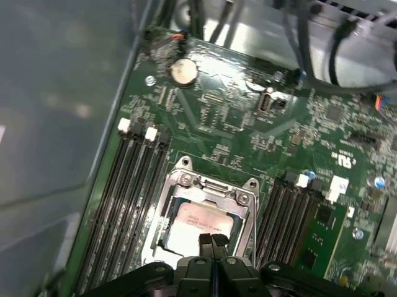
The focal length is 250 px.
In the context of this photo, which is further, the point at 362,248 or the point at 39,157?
the point at 362,248

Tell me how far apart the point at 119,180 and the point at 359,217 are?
0.632 feet

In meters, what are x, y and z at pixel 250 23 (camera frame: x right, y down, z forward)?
(0.046, -0.110, 0.209)

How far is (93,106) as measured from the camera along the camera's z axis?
0.155 meters

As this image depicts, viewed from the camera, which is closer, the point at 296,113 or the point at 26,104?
the point at 26,104

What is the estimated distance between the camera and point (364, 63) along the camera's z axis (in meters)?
0.209

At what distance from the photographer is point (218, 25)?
0.210 meters

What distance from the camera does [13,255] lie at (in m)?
0.126

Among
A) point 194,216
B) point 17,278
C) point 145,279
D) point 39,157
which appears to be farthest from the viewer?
point 194,216

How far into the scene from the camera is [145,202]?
0.191m

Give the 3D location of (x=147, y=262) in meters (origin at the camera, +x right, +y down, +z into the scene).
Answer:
(-0.039, 0.086, 0.190)

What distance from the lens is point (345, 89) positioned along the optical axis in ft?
0.614

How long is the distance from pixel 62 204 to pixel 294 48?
0.706ft

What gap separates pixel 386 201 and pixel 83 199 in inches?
9.39

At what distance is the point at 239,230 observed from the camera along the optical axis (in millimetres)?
189

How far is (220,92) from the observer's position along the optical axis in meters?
0.194
